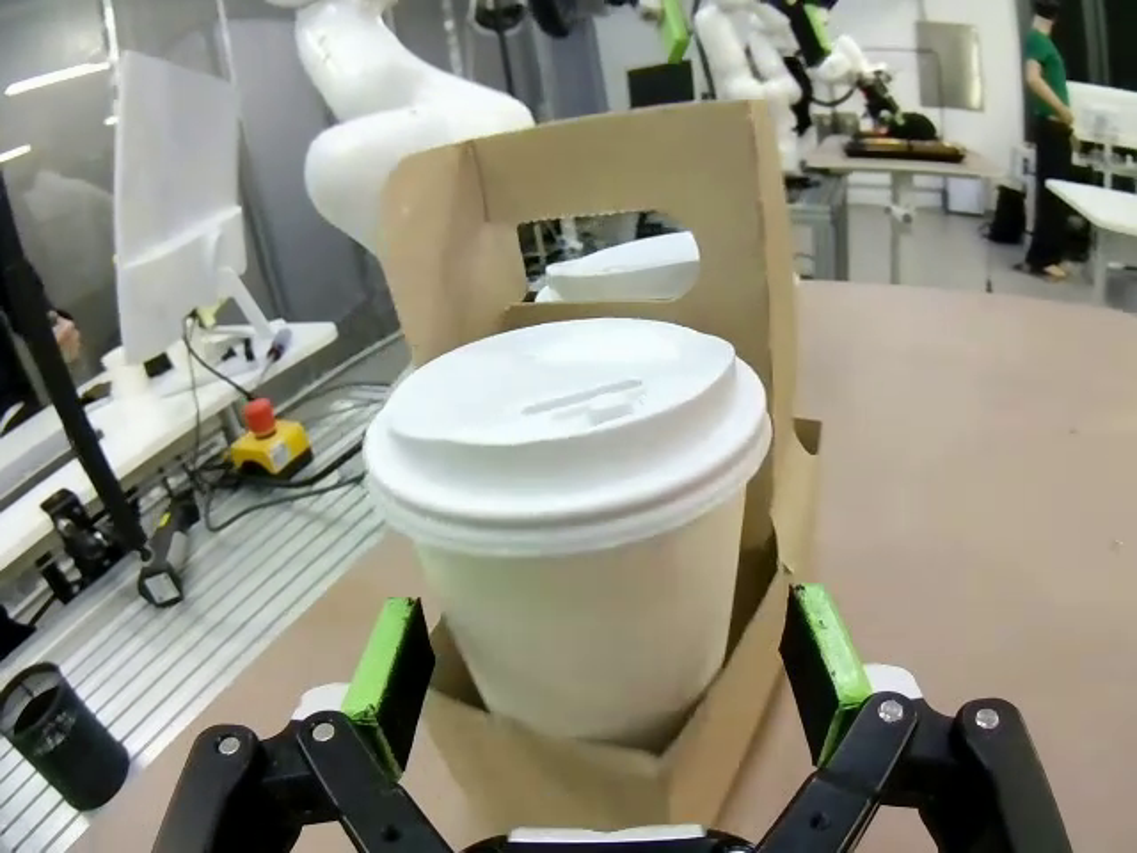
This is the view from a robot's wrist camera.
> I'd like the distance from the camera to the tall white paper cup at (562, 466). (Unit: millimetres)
108 mm from the camera.
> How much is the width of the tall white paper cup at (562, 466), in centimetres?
About 8.0 cm across.
